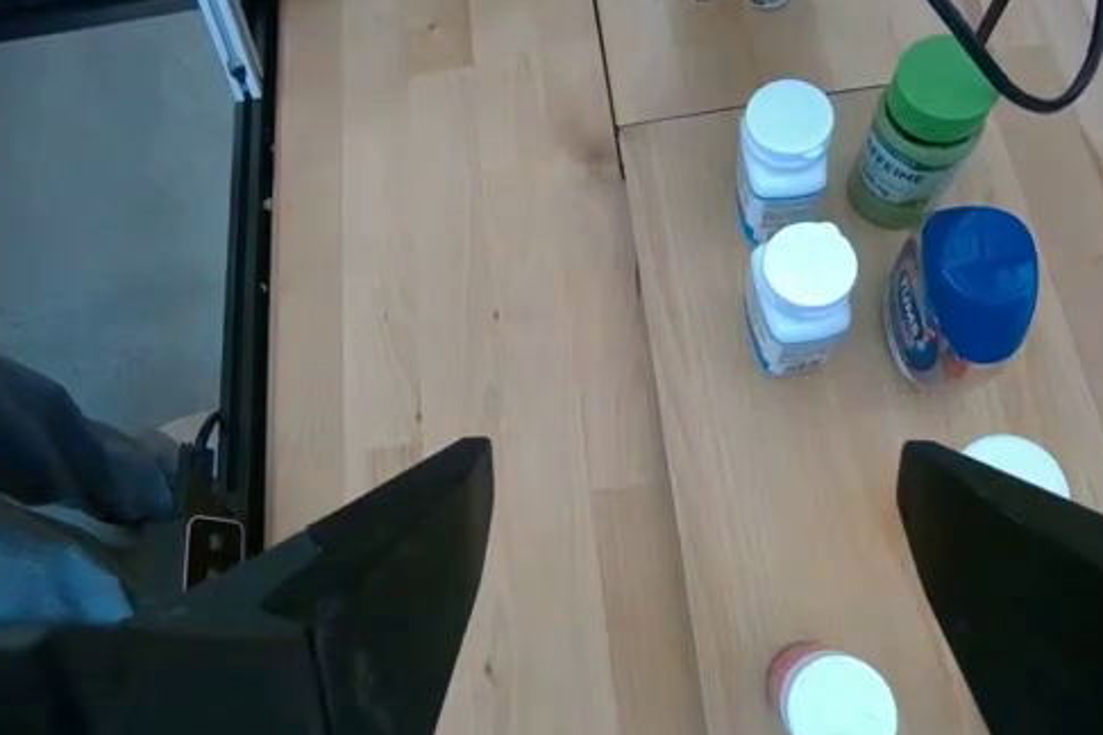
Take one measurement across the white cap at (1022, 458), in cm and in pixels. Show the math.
Actual size ≈ 3.5 cm
Opposite edges: (981, 440), (1066, 477)
Apparent size = √((1066 − 981)² + (477 − 440)²) = 93 px
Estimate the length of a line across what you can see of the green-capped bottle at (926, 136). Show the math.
Actual size ≈ 4.5 cm
Opposite edges: (876, 111), (965, 156)
Apparent size = √((965 − 876)² + (156 − 111)²) = 100 px
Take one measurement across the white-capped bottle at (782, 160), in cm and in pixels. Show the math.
Actual size ≈ 3.9 cm
Opposite edges: (741, 159), (827, 163)
Apparent size = √((827 − 741)² + (163 − 159)²) = 86 px
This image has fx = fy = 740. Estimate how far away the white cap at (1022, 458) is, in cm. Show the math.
Depth = focal length × actual size ÷ apparent size = 740 × 3.5 ÷ 93 = 27.8 cm
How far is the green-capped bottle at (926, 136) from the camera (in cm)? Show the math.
Depth = focal length × actual size ÷ apparent size = 740 × 4.5 ÷ 100 = 33.3 cm
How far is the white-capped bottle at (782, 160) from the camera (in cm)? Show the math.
Depth = focal length × actual size ÷ apparent size = 740 × 3.9 ÷ 86 = 33.6 cm
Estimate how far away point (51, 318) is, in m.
1.434
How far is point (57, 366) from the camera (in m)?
1.401
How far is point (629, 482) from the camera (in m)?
0.414
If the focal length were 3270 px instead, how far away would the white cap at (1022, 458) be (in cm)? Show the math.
Depth = focal length × actual size ÷ apparent size = 3270 × 3.5 ÷ 93 = 123.1 cm
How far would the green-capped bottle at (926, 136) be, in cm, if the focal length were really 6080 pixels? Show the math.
Depth = focal length × actual size ÷ apparent size = 6080 × 4.5 ÷ 100 = 273.6 cm
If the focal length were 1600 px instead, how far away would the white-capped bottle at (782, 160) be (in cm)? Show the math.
Depth = focal length × actual size ÷ apparent size = 1600 × 3.9 ÷ 86 = 72.6 cm
